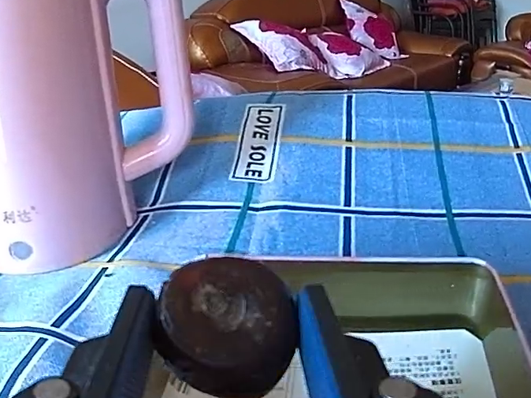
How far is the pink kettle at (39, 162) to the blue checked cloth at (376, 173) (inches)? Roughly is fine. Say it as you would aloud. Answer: ten inches
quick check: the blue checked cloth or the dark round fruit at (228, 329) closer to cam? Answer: the dark round fruit
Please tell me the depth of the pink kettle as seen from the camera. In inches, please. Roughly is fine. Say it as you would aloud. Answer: twelve inches
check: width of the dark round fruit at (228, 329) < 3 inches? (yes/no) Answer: yes
